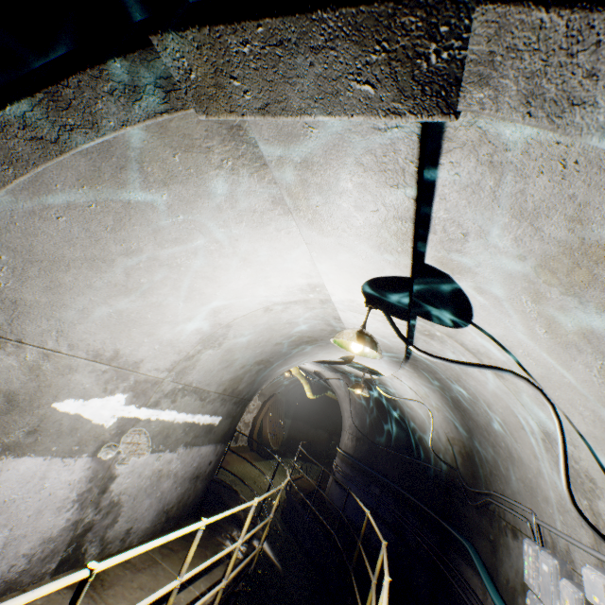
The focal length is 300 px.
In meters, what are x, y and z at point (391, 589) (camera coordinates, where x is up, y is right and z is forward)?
(-5.66, 1.76, 5.97)

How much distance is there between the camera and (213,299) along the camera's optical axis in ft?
10.9

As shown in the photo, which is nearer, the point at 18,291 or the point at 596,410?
the point at 596,410

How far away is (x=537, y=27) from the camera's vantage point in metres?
0.66

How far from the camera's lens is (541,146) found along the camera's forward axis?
1.06 m

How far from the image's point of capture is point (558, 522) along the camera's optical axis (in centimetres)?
271

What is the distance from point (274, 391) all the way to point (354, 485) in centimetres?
718

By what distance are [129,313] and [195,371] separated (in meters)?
1.55

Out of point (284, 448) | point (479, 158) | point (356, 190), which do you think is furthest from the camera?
point (284, 448)

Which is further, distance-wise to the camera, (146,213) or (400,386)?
(400,386)

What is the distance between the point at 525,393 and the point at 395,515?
6280 millimetres

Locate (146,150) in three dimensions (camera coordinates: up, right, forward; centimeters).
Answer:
(89, -92, 178)

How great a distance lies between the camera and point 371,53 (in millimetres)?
868

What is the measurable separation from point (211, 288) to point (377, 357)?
1.80m

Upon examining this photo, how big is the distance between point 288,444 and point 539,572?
58.9 feet

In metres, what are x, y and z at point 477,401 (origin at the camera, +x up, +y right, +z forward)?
(-1.22, 2.16, 3.72)

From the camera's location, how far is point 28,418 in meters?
2.61

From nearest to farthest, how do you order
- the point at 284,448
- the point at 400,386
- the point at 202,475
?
the point at 202,475, the point at 400,386, the point at 284,448

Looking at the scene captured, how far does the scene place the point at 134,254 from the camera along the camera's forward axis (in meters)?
2.45

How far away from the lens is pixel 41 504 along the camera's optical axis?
9.57 feet

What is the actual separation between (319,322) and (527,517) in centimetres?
325

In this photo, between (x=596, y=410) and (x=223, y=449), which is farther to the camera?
(x=223, y=449)

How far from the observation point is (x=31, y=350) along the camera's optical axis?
95.8 inches
